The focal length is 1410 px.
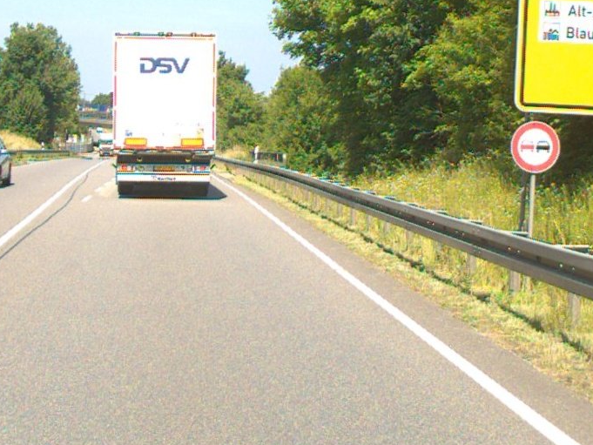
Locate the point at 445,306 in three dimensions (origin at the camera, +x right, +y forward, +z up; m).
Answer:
(1.39, 13.45, -0.75)

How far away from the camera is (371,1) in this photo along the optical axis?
45.2 m

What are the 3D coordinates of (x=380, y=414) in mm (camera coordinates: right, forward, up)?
(463, 8008, -1021)

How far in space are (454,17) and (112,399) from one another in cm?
3369

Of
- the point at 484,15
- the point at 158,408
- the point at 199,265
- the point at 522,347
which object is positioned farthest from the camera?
the point at 484,15

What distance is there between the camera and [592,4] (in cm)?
1720

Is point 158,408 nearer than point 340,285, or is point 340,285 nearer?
point 158,408

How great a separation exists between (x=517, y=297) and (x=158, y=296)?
344cm

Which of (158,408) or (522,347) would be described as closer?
(158,408)

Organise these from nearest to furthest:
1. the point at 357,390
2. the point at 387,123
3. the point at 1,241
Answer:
1. the point at 357,390
2. the point at 1,241
3. the point at 387,123

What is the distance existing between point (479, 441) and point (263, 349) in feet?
10.5

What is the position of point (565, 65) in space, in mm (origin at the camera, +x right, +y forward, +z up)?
(3248, 17211, 1814)

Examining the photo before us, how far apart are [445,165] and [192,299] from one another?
84.8 ft

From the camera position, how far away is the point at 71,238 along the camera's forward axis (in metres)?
21.0

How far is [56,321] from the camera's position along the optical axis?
11.5m

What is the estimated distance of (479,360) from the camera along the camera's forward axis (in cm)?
1026

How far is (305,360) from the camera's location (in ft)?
31.9

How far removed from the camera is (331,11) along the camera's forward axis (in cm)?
4600

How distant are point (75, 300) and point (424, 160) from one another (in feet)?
101

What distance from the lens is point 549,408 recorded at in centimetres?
842

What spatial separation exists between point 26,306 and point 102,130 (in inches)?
851

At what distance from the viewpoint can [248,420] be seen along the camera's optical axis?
25.4ft

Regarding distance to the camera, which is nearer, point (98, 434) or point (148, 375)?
point (98, 434)
